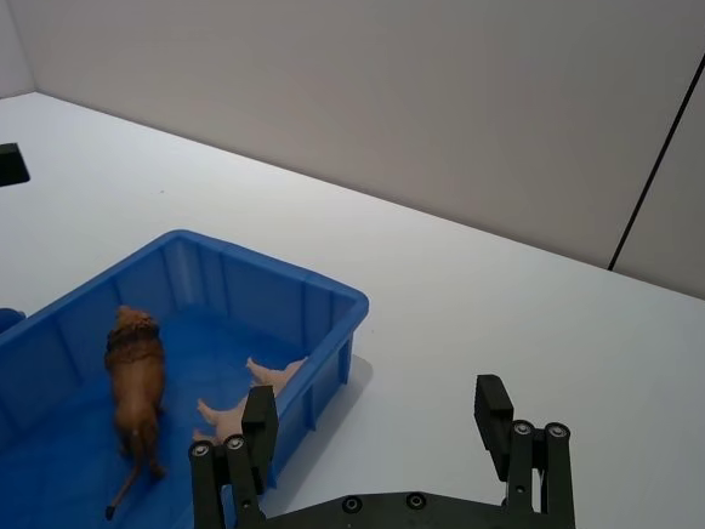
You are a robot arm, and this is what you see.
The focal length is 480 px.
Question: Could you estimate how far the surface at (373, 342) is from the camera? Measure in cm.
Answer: Depth: 39.9 cm.

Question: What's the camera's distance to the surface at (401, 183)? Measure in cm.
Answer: Looks like 58.7 cm.

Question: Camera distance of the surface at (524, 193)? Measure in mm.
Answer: The surface at (524, 193) sits about 515 mm away.

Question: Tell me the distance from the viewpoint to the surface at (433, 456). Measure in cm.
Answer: I'd say 31.5 cm.

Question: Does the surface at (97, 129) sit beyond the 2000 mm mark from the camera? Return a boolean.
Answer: false

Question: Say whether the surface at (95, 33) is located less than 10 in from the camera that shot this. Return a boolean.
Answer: false

